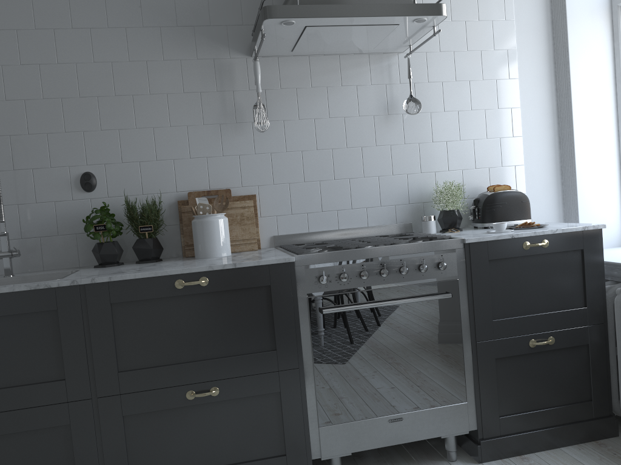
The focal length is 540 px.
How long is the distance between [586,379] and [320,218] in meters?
1.52

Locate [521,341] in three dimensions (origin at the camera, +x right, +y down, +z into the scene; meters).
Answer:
(0.97, 0.50, 2.49)

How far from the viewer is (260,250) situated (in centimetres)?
271

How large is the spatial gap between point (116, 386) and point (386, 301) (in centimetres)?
116

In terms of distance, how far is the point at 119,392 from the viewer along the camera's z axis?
84.1 inches

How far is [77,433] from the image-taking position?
2.11 m

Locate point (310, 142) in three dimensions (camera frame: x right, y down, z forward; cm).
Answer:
(0, -48, 288)

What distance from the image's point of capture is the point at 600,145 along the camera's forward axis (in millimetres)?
3138

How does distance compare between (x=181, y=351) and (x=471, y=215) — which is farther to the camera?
(x=471, y=215)

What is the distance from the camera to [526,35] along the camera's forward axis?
311 centimetres

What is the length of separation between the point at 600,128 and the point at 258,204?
2034 millimetres

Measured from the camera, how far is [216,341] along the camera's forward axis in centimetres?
221

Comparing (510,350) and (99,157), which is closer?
(510,350)

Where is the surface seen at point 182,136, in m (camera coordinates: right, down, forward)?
(-0.65, -0.49, 2.75)

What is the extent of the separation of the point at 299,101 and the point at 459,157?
0.97 metres

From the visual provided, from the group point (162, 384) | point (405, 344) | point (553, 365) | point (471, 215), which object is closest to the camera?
point (162, 384)

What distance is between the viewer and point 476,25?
10.00 ft

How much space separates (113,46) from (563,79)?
8.15ft

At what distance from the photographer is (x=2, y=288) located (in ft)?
6.68

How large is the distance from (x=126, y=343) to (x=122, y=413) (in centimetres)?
28

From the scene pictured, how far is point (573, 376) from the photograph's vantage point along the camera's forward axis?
8.39ft

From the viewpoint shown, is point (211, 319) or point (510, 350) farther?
point (510, 350)

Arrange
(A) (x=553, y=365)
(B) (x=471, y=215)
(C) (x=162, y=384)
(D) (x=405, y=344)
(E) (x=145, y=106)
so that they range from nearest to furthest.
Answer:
(C) (x=162, y=384) → (D) (x=405, y=344) → (A) (x=553, y=365) → (E) (x=145, y=106) → (B) (x=471, y=215)
